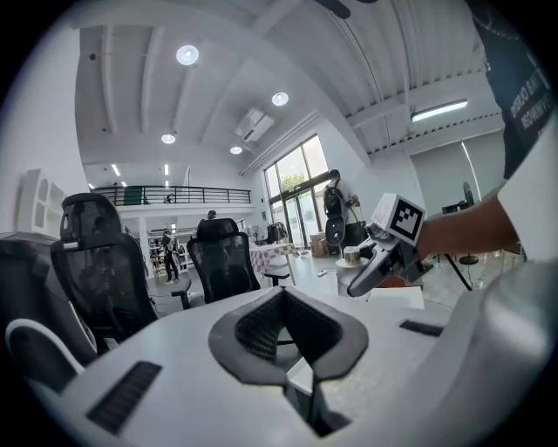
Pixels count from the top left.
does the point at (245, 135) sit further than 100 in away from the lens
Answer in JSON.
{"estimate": true}

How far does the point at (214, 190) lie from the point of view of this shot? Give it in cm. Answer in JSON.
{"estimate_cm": 583.6}

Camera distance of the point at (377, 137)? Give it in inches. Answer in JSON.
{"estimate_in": 93.1}

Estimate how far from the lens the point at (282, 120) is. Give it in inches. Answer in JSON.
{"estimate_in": 181.5}

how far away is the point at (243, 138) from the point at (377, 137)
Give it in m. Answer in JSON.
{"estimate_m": 4.344}

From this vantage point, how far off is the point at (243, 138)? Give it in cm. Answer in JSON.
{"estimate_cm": 439.6}

